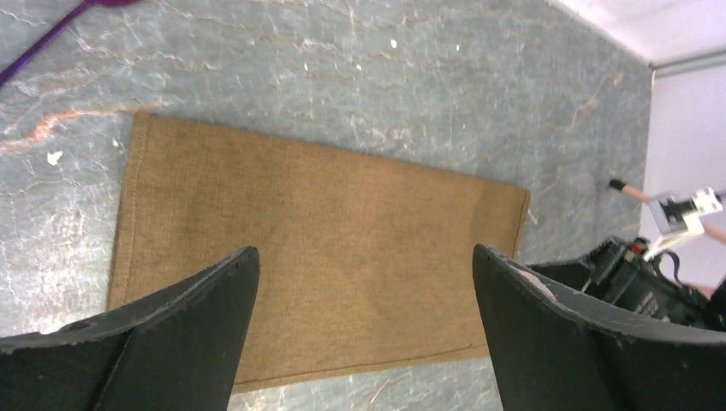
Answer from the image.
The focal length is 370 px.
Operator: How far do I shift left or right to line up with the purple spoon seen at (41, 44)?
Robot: Maybe 223 mm left.
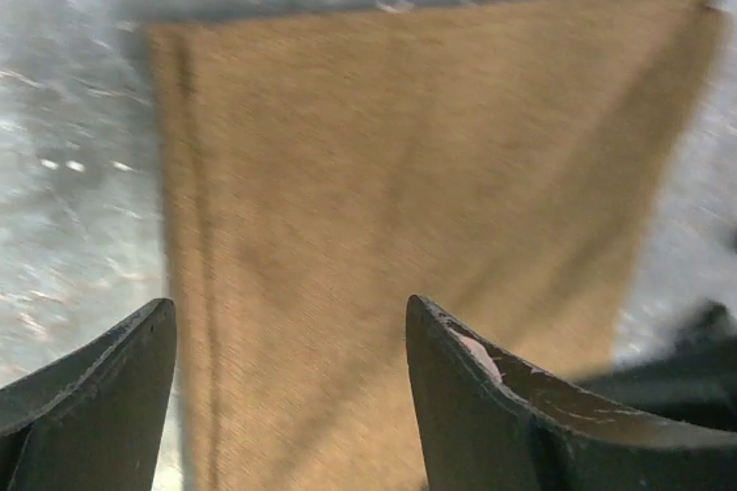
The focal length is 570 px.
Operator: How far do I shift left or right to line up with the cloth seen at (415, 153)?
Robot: Maybe 47 mm right.
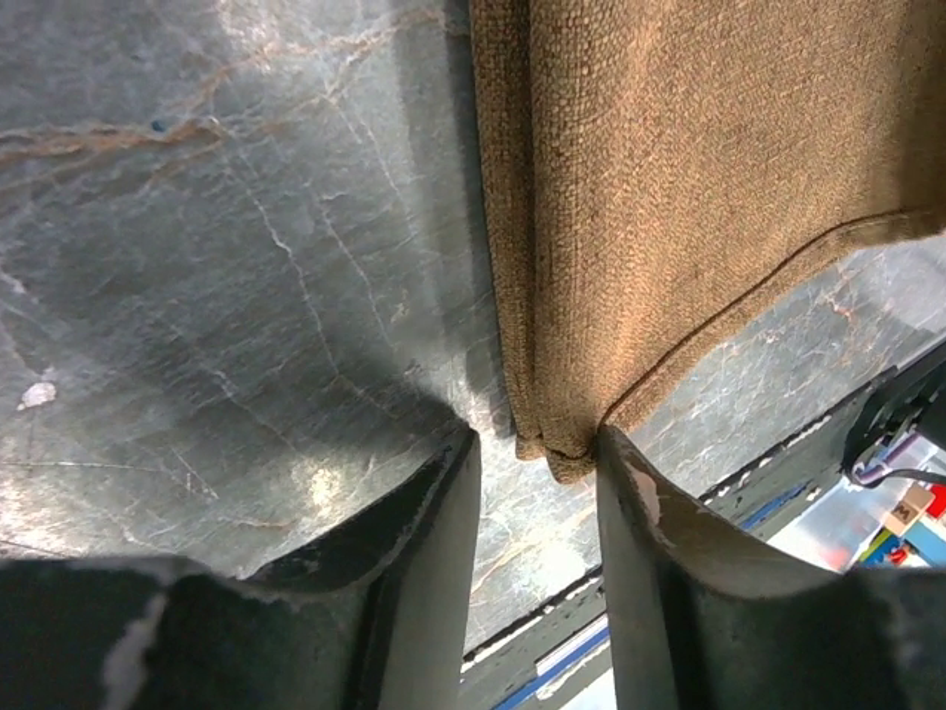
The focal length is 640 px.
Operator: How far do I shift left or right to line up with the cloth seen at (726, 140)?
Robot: Maybe 43 mm right.
